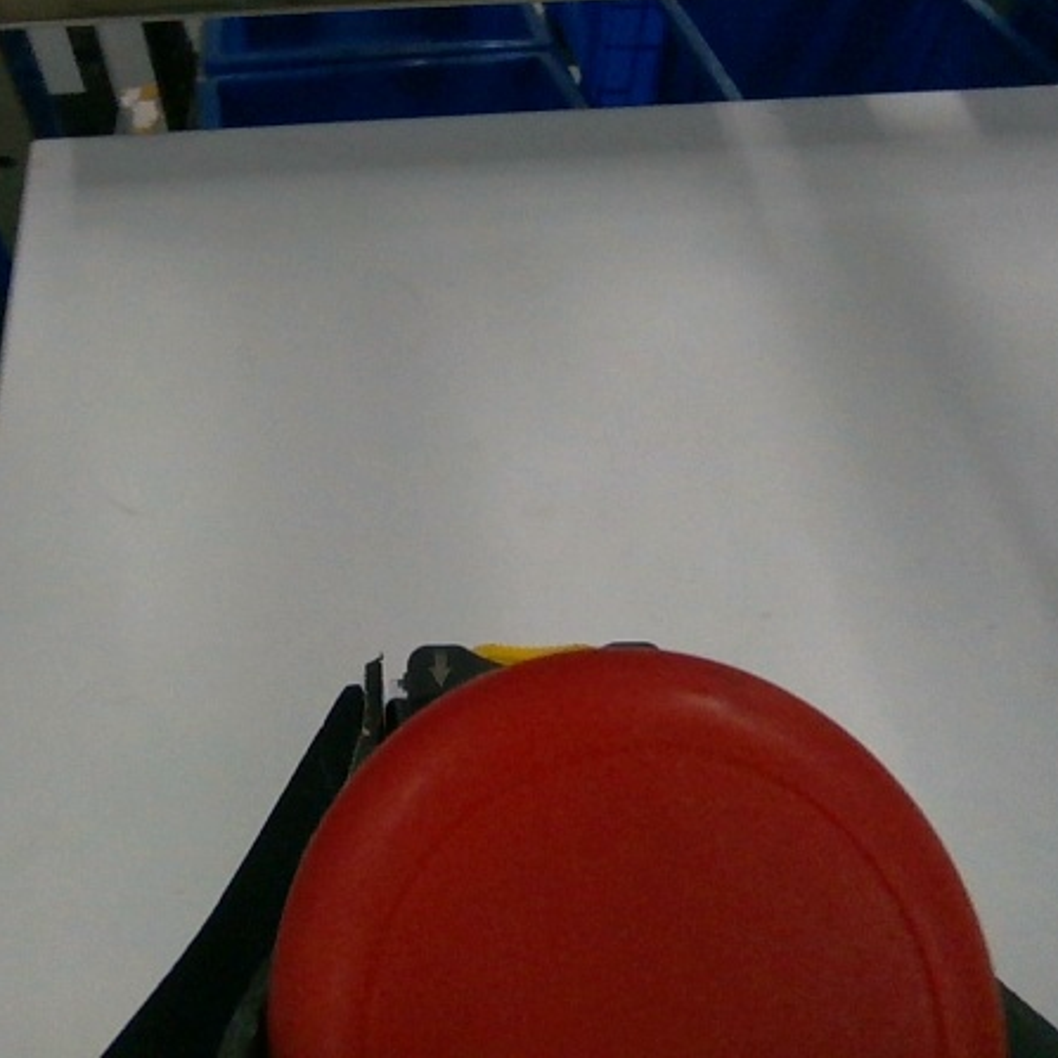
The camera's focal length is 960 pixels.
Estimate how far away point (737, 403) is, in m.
0.369
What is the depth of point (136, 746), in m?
0.294
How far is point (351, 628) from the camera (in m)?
0.316
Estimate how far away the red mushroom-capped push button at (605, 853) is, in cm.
6.3
